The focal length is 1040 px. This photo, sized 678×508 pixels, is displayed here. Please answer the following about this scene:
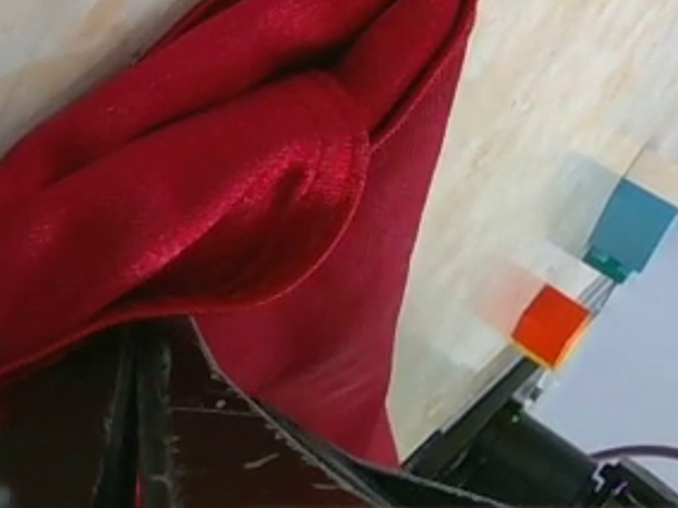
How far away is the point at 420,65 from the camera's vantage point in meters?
0.140

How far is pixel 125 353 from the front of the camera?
112 mm

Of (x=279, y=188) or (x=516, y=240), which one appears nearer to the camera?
(x=279, y=188)

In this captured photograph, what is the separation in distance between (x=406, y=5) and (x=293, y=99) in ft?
0.083

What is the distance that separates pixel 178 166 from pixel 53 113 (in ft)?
0.053

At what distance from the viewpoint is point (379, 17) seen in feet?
0.454

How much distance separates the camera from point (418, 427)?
49.0 cm

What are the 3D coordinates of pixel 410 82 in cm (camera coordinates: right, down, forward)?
(0.9, -2.3, 14.0)

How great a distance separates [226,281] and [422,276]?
0.671 feet

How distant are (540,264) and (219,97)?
0.398 meters

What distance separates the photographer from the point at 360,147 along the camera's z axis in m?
0.129

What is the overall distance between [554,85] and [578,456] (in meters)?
0.340

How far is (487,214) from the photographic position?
34.6 cm

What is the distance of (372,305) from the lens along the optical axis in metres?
0.192

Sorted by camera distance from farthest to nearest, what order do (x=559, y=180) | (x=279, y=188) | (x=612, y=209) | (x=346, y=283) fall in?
(x=612, y=209)
(x=559, y=180)
(x=346, y=283)
(x=279, y=188)

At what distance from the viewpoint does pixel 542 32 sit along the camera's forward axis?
273 mm

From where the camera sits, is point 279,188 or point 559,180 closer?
point 279,188

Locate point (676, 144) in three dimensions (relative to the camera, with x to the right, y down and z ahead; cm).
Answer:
(21.1, -7.2, 71.1)

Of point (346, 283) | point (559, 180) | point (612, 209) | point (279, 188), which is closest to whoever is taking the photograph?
point (279, 188)

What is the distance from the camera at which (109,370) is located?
4.22 inches

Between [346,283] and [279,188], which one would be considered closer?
[279,188]

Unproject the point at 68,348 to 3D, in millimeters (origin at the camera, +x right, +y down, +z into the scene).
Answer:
(-29, 10, 110)

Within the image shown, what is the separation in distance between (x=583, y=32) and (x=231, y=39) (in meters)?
0.207
